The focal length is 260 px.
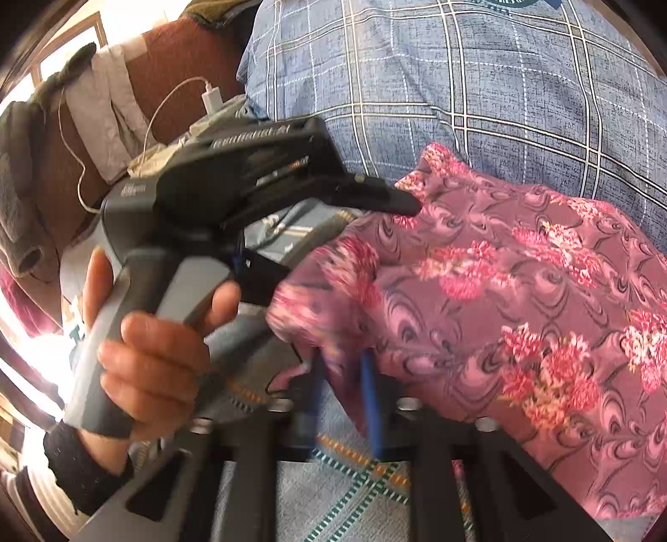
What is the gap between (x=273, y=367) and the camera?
0.531 feet

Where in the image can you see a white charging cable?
(166, 99)

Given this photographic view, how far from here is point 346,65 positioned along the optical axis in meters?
0.27

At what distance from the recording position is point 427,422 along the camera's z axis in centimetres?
6.7

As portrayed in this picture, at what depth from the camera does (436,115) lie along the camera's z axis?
0.24m

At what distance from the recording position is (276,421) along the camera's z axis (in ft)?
0.23

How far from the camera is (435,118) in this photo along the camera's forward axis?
0.24 meters

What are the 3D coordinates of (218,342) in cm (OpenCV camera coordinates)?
(-9.1, 5.6, 18.6)

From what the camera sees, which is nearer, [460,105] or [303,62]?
[460,105]

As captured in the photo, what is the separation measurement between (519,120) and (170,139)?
646 mm

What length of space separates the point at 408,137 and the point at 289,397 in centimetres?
30.1

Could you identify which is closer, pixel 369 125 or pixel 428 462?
pixel 428 462

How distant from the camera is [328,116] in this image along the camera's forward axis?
0.33 m

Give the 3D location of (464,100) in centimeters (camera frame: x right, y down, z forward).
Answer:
(13.9, -18.7, 21.1)

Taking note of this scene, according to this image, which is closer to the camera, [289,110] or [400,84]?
[400,84]

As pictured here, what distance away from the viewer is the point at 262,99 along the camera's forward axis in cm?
37.9

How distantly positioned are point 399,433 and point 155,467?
7.2 centimetres

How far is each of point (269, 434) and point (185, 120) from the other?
653 mm
